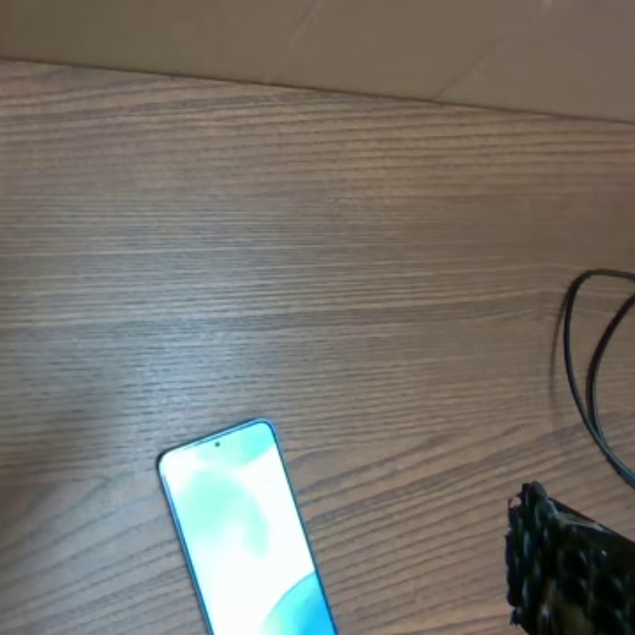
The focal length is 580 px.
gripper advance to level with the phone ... 18 cm
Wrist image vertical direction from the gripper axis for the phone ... down
